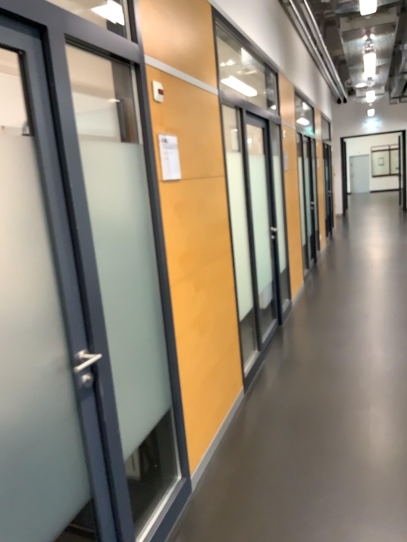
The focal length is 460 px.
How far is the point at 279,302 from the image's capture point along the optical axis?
15.4 ft

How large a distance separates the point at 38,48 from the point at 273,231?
3.32m

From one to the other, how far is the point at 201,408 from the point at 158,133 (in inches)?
58.7

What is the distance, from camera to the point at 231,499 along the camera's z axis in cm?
226

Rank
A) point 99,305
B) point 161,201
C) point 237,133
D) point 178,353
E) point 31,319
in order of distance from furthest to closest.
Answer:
point 237,133, point 178,353, point 161,201, point 99,305, point 31,319

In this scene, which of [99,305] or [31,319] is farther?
[99,305]

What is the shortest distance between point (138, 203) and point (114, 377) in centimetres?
73

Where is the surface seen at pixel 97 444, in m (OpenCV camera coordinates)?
(-0.37, 0.63, 1.61)

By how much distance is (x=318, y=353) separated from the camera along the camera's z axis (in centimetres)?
393

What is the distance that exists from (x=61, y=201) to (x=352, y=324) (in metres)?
3.70

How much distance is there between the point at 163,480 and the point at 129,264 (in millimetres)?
1208

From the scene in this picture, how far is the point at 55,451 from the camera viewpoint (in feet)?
4.73

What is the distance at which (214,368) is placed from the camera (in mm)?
2754

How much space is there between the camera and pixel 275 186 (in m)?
4.43

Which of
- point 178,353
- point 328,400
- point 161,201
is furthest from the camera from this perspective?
point 328,400

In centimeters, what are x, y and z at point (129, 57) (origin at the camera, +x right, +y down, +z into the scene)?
(-30, -86, 190)

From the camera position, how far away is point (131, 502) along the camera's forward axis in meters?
2.30

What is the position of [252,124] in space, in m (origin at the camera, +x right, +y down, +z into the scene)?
(0.41, -1.16, 3.78)

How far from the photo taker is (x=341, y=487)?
2281 millimetres

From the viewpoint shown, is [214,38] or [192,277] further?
[214,38]

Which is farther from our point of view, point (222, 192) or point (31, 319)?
point (222, 192)

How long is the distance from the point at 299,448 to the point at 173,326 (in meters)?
1.10

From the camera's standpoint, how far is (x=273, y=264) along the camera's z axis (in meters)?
4.53
